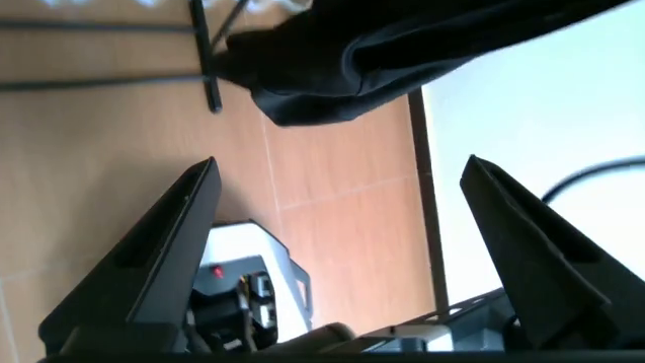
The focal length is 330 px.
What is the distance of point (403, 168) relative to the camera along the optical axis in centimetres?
168.5

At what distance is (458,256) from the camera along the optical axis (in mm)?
1644

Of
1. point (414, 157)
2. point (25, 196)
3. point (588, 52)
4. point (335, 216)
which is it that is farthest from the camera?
point (414, 157)

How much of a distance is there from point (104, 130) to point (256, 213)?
566mm

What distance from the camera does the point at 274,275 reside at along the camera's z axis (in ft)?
3.38

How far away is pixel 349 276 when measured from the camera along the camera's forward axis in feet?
4.88

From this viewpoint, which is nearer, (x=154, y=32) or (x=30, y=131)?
(x=30, y=131)

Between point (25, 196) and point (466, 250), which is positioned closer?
point (25, 196)

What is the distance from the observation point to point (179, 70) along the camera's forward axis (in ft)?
3.71

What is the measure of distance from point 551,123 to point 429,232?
77.9 cm

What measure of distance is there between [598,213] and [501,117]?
0.48m

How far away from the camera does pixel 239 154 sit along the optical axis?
1.24m

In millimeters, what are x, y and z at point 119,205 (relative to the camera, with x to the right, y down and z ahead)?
(-631, 74, 1025)

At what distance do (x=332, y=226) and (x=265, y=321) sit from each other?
508 mm

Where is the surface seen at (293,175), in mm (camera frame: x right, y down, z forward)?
(-118, -24, 1352)

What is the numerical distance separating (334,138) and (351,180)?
0.21 metres

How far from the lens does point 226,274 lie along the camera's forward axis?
3.097ft

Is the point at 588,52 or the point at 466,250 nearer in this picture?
the point at 588,52

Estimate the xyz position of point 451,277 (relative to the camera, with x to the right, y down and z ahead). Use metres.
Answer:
(0.660, 0.490, 1.699)

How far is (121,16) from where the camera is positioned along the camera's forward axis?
1.05m

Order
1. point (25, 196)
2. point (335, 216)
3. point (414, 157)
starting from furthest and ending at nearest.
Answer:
point (414, 157), point (335, 216), point (25, 196)

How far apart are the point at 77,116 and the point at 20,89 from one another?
0.457ft

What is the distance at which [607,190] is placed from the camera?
109.8 cm
